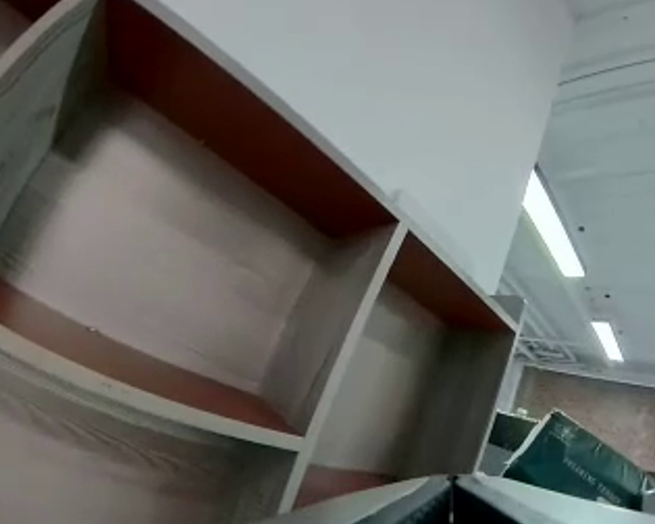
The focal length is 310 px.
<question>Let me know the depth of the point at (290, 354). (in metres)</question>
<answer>Roughly 0.314 m from the viewpoint.</answer>
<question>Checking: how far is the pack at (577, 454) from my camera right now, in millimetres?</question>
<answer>Maybe 138 mm.</answer>
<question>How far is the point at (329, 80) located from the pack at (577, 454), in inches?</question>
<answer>They're about 19.1 in apart.</answer>
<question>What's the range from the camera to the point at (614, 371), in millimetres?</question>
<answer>3117 mm or so.</answer>
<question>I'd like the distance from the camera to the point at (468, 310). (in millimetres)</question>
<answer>Somewhere near 390 mm.</answer>
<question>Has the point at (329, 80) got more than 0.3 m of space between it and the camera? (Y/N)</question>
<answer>Y.</answer>
